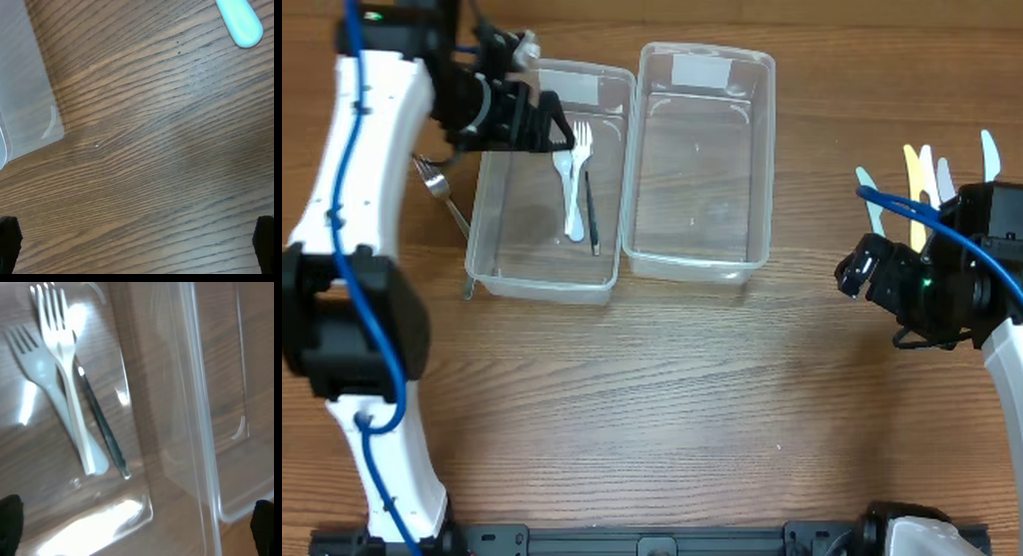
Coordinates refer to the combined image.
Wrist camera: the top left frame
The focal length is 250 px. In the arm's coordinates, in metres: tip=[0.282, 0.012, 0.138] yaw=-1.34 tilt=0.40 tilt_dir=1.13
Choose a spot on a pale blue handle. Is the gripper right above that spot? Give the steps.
Pale blue handle: pixel (239, 22)
Spot straight below the gripper: (183, 146)
Error right in the image ≈ 0.039 m
Error up in the image ≈ 0.106 m
Image right, in the arm's axes = (cos(yaw), sin(yaw)) = (cos(-1.34), sin(-1.34)) = (0.229, -0.973)
Image up, in the arm's axes = (-sin(yaw), cos(yaw)) = (0.973, 0.229)
Move = error right × image right + error up × image up = 0.039 × (0.229, -0.973) + 0.106 × (0.973, 0.229) = (0.112, -0.014) m
Goal = tip + move = (0.282, 0.012) + (0.112, -0.014) = (0.394, -0.002) m
Length of the move = √(0.112² + (-0.014)²) = 0.113 m
Lined up (within 0.02 m)? 0.113 ≥ 0.02, so no
